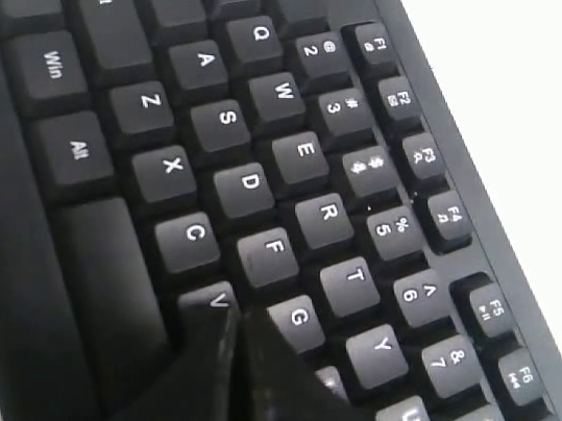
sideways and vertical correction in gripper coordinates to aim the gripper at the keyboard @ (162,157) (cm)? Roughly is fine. 2cm to the left; 4cm up
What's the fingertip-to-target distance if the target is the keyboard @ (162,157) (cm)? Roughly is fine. 6cm
